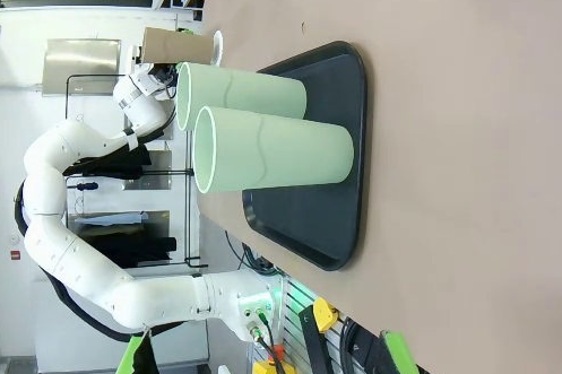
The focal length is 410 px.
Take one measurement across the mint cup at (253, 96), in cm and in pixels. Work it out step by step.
True span ≈ 16.9 cm
Edge pixels: (176, 96), (305, 96)
Span in pixels = 305 − 176 = 129 px
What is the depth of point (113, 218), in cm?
393.5
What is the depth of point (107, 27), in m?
3.715
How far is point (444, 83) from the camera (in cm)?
30.4
